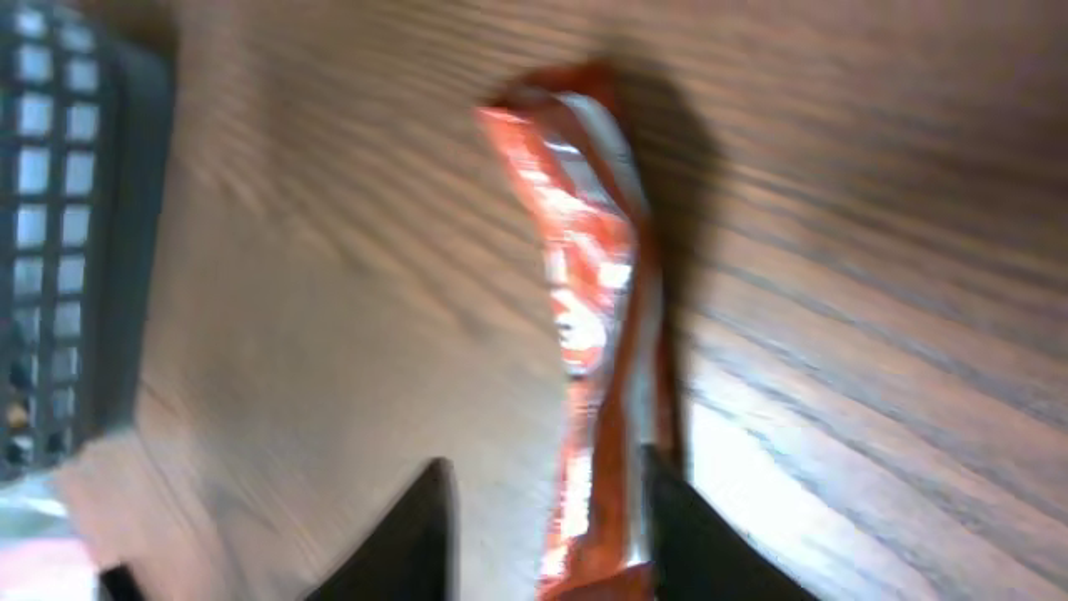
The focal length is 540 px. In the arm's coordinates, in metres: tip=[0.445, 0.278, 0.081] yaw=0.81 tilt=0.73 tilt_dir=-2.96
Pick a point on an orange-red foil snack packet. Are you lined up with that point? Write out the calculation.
Orange-red foil snack packet: at (551, 119)
Going straight down, the gripper lands at: (703, 403)
Error right in the image ~ -0.030 m
Error up in the image ~ 0.083 m
Image right, in the arm's axes = (cos(yaw), sin(yaw)) = (cos(0.81), sin(0.81)) = (0.689, 0.724)
Image up, in the arm's axes = (-sin(yaw), cos(yaw)) = (-0.724, 0.689)
Move = error right * image right + error up * image up = -0.030 * (0.689, 0.724) + 0.083 * (-0.724, 0.689) = (-0.081, 0.035) m
Goal = tip + move = (0.445, 0.278) + (-0.081, 0.035) = (0.364, 0.313) m
Length of the move = sqrt((-0.081)**2 + 0.035**2) = 0.088 m
Lined up (within 0.02 m)? 0.088 >= 0.02, so no
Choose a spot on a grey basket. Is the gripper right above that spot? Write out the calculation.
Grey basket: at (87, 89)
Going straight down, the gripper lands at: (703, 403)
Error right in the image ~ -0.366 m
Error up in the image ~ 0.155 m
Image right, in the arm's axes = (cos(yaw), sin(yaw)) = (cos(0.81), sin(0.81)) = (0.689, 0.724)
Image up, in the arm's axes = (-sin(yaw), cos(yaw)) = (-0.724, 0.689)
Move = error right * image right + error up * image up = -0.366 * (0.689, 0.724) + 0.155 * (-0.724, 0.689) = (-0.364, -0.158) m
Goal = tip + move = (0.445, 0.278) + (-0.364, -0.158) = (0.081, 0.120) m
Length of the move = sqrt((-0.364)**2 + (-0.158)**2) = 0.397 m
Lined up (within 0.02 m)? 0.397 >= 0.02, so no
